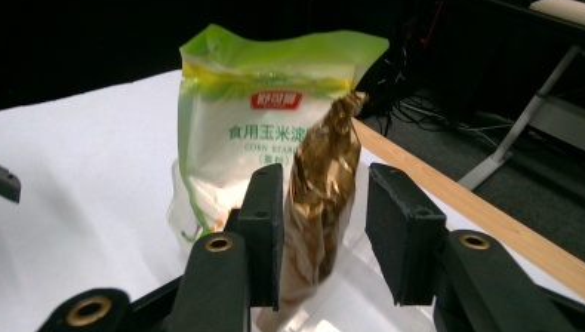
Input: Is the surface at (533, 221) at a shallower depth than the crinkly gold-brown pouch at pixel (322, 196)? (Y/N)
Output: N
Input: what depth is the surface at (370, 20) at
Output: Maybe 1.5 m.
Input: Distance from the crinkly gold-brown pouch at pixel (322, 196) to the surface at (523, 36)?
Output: Approximately 2.0 m.
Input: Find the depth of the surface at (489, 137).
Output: Around 1.7 m.
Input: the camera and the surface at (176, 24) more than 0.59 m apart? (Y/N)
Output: Y
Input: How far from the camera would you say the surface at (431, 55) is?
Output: The depth is 1.9 m.
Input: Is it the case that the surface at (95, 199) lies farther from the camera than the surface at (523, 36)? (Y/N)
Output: N
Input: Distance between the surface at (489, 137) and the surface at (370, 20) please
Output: Looks like 0.9 m.
